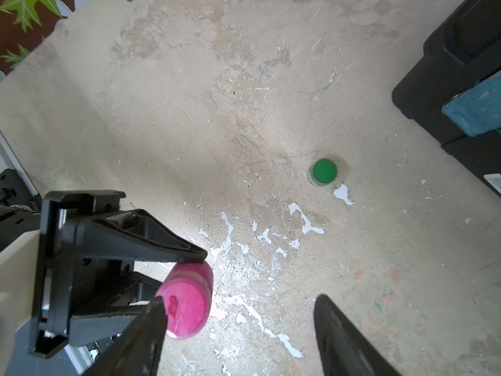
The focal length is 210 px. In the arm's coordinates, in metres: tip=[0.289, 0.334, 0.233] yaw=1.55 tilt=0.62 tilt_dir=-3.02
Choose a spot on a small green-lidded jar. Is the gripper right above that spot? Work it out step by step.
Small green-lidded jar: at (322, 173)
Where the gripper would land: (255, 248)
Offset right in the picture ≈ 0.092 m
Offset up in the picture ≈ 0.098 m
Picture right, in the arm's axes = (cos(yaw), sin(yaw)) = (cos(1.55), sin(1.55)) = (0.021, 1.000)
Picture up, in the arm's axes = (-sin(yaw), cos(yaw)) = (-1.000, 0.021)
Move = offset right * picture right + offset up * picture up = 0.092 * (0.021, 1.000) + 0.098 * (-1.000, 0.021) = (-0.096, 0.094) m
Target = tip + move = (0.289, 0.334) + (-0.096, 0.094) = (0.193, 0.428) m
Length of the move = sqrt((-0.096)^2 + 0.094^2) = 0.134 m
Lined up (within 0.02 m)? 0.134 >= 0.02, so no
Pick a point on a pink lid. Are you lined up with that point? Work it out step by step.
Pink lid: at (186, 287)
Where the gripper would land: (255, 248)
Offset right in the picture ≈ -0.033 m
Offset up in the picture ≈ 0.001 m
Picture right, in the arm's axes = (cos(yaw), sin(yaw)) = (cos(1.55), sin(1.55)) = (0.021, 1.000)
Picture up, in the arm's axes = (-sin(yaw), cos(yaw)) = (-1.000, 0.021)
Move = offset right * picture right + offset up * picture up = -0.033 * (0.021, 1.000) + 0.001 * (-1.000, 0.021) = (-0.002, -0.033) m
Target = tip + move = (0.289, 0.334) + (-0.002, -0.033) = (0.287, 0.301) m
Length of the move = sqrt((-0.002)^2 + (-0.033)^2) = 0.033 m
Lined up (within 0.02 m)? 0.033 >= 0.02, so no
